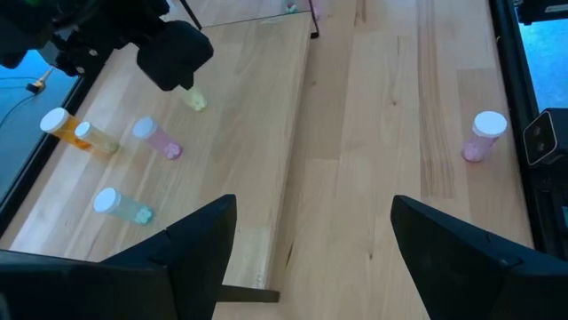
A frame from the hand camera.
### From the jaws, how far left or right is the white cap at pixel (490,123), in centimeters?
18.2 cm right.

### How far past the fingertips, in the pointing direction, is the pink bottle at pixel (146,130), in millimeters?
223 mm.

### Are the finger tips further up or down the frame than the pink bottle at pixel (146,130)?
Down.

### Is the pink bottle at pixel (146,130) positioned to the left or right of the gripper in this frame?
Left.

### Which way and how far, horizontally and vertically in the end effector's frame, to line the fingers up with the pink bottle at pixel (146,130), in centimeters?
17.1 cm left; 2.1 cm down.

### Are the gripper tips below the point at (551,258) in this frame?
No.

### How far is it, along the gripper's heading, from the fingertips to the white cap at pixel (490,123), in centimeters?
17.0 cm.

